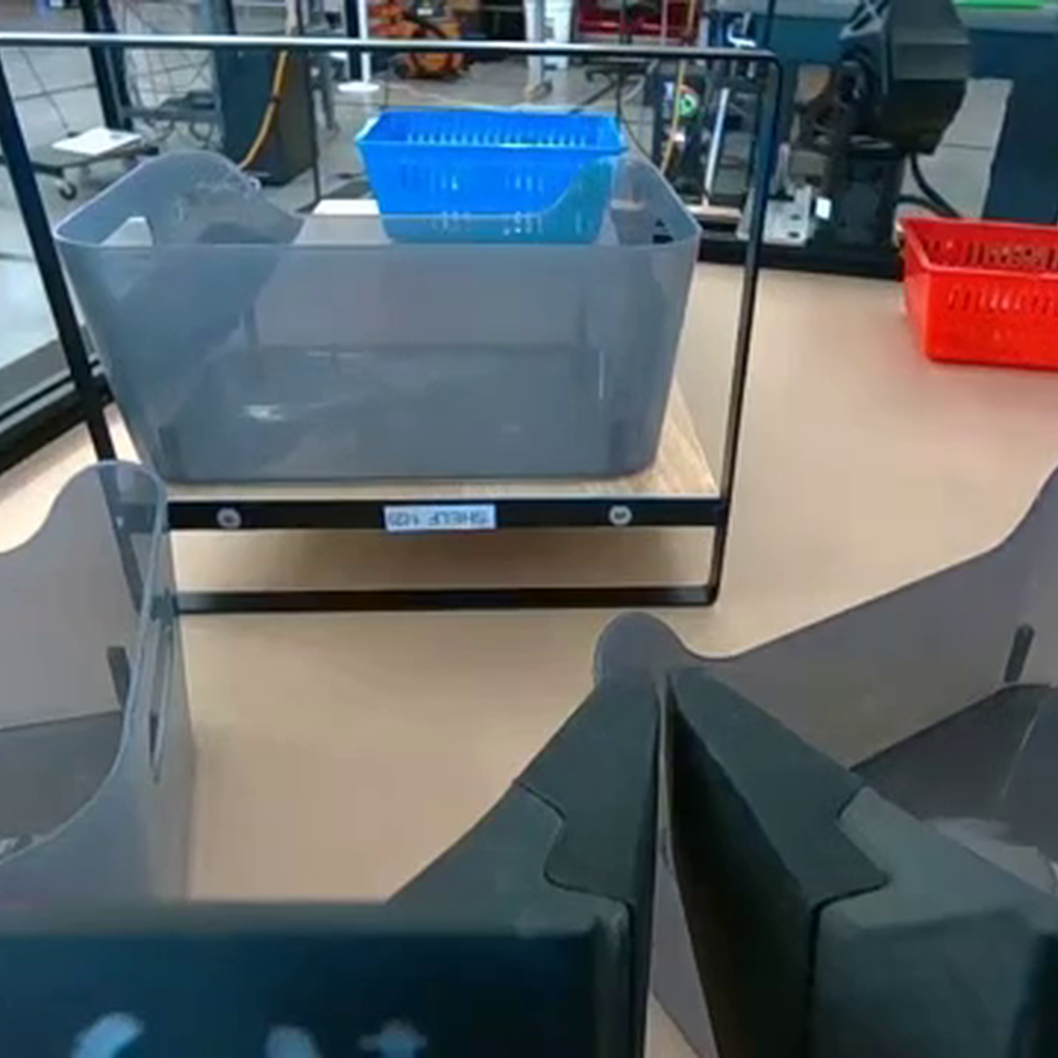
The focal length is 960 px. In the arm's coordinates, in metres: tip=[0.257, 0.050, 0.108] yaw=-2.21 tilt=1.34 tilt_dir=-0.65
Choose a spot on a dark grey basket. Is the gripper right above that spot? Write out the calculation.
Dark grey basket: at (377, 324)
Spot straight below the gripper: below the image
Offset right in the image ≈ -0.069 m
Offset up in the image ≈ 0.193 m
Image right, in the arm's axes = (cos(yaw), sin(yaw)) = (cos(-2.21), sin(-2.21)) = (-0.597, -0.803)
Image up, in the arm's axes = (-sin(yaw), cos(yaw)) = (0.803, -0.597)
Move = offset right × image right + offset up × image up = -0.069 × (-0.597, -0.803) + 0.193 × (0.803, -0.597) = (0.196, -0.060) m
New position = tip + move = (0.257, 0.050) + (0.196, -0.060) = (0.453, -0.010) m
Distance to move = √(0.196² + (-0.060)²) = 0.205 m
Lined up (within 0.02 m)? 0.205 ≥ 0.02, so no
